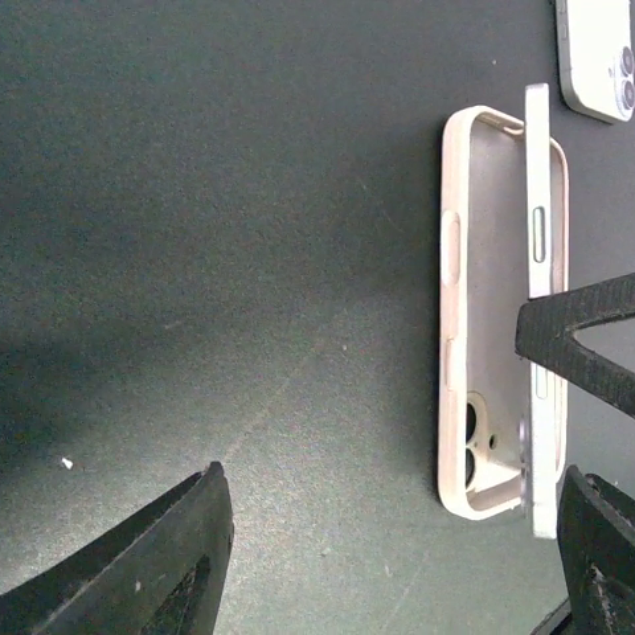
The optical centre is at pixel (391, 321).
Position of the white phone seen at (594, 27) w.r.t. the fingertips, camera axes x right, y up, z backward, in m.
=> [0.101, 0.180, -0.161]
